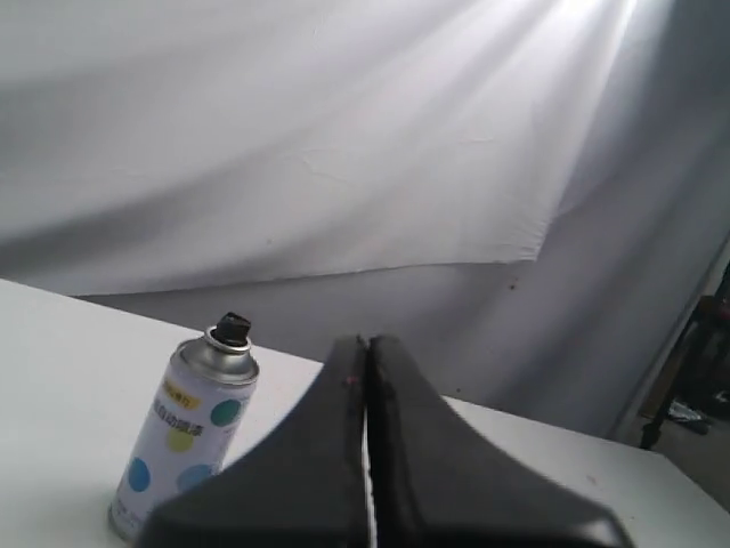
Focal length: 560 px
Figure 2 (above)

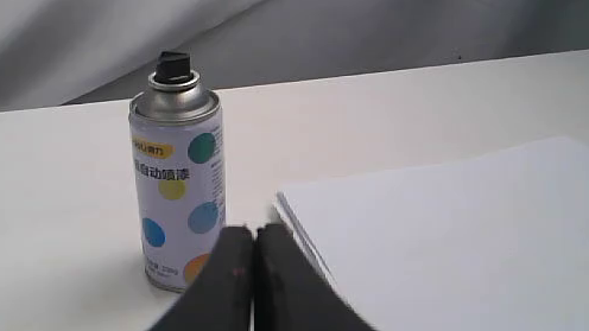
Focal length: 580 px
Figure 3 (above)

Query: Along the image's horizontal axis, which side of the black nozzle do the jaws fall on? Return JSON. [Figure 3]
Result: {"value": "right"}
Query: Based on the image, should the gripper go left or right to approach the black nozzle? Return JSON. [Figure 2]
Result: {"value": "left"}
